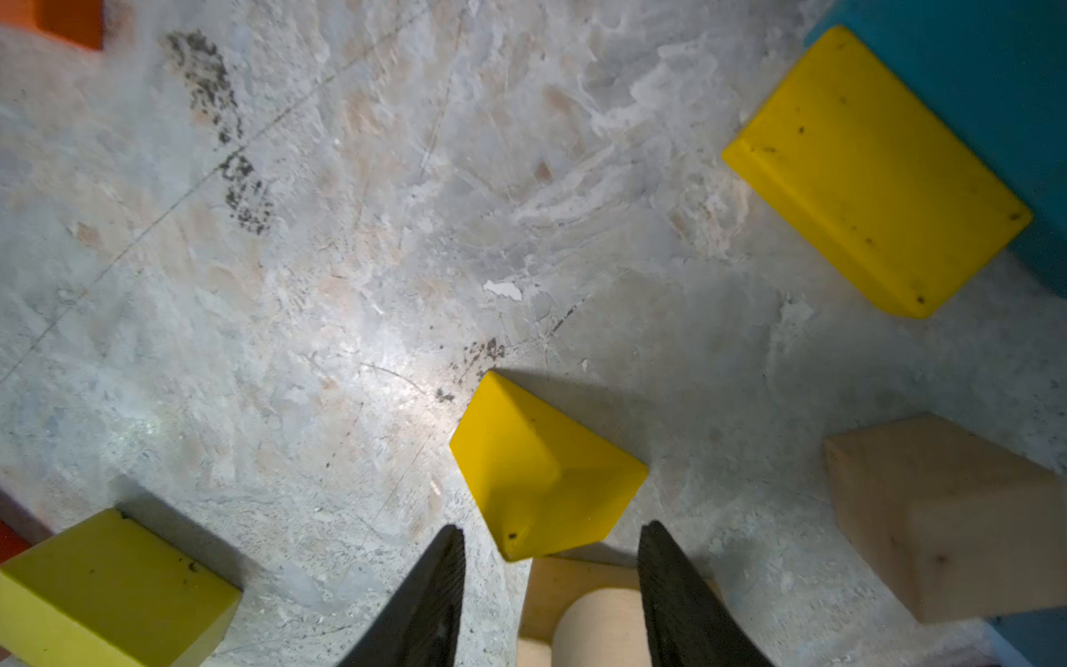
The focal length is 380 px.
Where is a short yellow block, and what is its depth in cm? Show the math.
Position in the image: (842, 151)
Opposite edges: (778, 87), (972, 274)
Span in the image = √((972 - 778)² + (274 - 87)²) = 269 px
Physical span ≈ 6.0 cm
Depth = focal length × physical span / span in the image = 380 × 6.0 / 269 = 8.5 cm
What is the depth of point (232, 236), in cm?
11.6
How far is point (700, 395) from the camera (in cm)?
11.1
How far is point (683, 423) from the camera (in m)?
0.11
